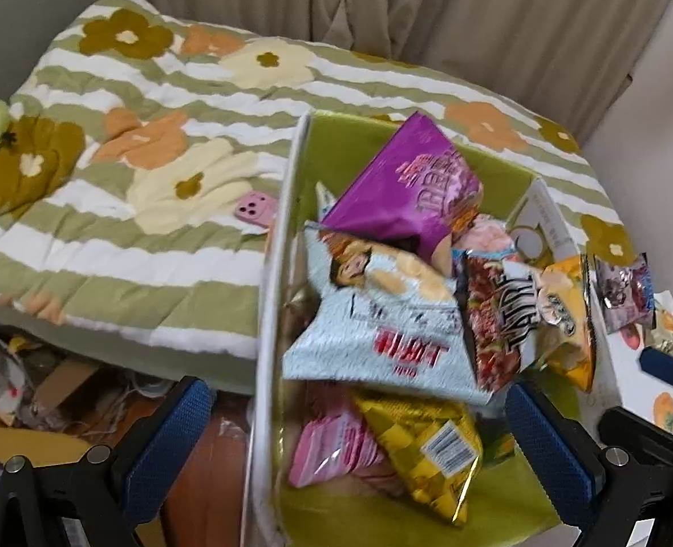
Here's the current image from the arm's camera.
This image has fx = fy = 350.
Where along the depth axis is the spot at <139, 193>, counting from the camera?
57.5 cm
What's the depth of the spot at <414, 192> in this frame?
23.2 cm
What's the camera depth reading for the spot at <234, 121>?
73.7 cm
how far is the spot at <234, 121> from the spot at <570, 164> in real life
106.8 cm
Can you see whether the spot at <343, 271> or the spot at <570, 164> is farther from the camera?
The spot at <570, 164>
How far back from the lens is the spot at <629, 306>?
36.0 cm
